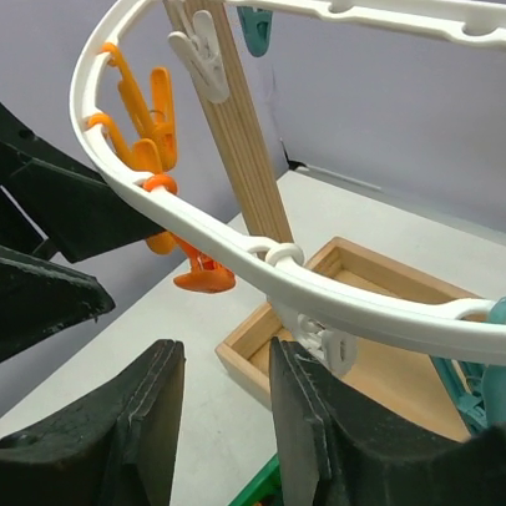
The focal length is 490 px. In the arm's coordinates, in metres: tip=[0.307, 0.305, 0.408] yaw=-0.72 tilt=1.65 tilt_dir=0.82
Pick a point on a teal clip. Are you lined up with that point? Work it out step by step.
Teal clip: at (254, 20)
Spot straight below the gripper: below the picture
Offset right in the picture ≈ 0.023 m
Offset up in the picture ≈ 0.269 m
Picture right, in the arm's axes = (cos(yaw), sin(yaw)) = (cos(-0.72), sin(-0.72)) = (0.752, -0.659)
Picture up, in the arm's axes = (-sin(yaw), cos(yaw)) = (0.659, 0.752)
Move = offset right × picture right + offset up × picture up = 0.023 × (0.752, -0.659) + 0.269 × (0.659, 0.752) = (0.195, 0.187) m
Goal = tip + move = (0.307, 0.305) + (0.195, 0.187) = (0.502, 0.492) m
Distance to move = √(0.195² + 0.187²) = 0.270 m
Lined up (within 0.02 m)? 0.270 ≥ 0.02, so no
